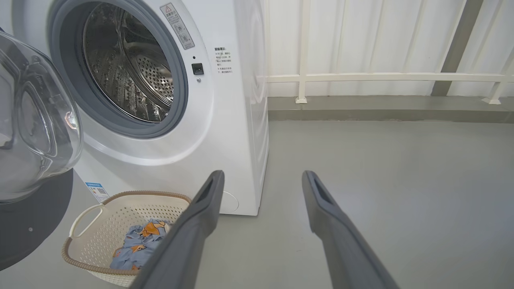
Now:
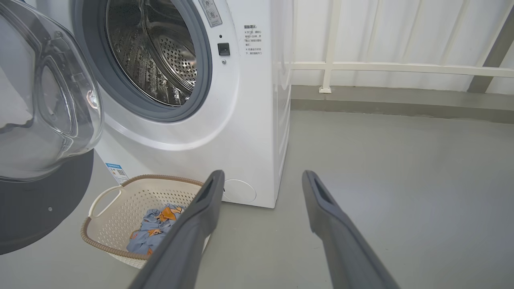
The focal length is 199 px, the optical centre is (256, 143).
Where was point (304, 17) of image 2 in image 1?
[278, 34]
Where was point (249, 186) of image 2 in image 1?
[231, 195]
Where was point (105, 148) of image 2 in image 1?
[85, 167]
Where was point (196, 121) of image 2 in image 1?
[175, 136]
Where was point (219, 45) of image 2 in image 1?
[193, 65]
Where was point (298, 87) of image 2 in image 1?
[275, 99]
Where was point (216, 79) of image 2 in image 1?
[192, 96]
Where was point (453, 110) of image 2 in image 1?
[419, 113]
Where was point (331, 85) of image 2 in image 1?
[306, 96]
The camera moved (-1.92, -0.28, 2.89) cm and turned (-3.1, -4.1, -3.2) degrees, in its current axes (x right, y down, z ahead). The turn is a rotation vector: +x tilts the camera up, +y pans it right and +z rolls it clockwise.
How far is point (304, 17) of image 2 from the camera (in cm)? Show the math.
In image 1: (278, 34)
Lens distortion: small
With the camera's turn undone = (278, 34) rotated by (3.1, 4.1, 3.2) degrees = (300, 20)
Parallax in x = 300 − 304 = -4 px, too small to triangulate
Depth ≈ 101.7 cm
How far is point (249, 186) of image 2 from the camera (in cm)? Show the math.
In image 1: (231, 195)
Lens distortion: small
With the camera's turn undone = (231, 195) rotated by (3.1, 4.1, 3.2) degrees = (243, 182)
Parallax in x = 243 − 249 = -6 px, too small to triangulate
Depth ≈ 53.1 cm
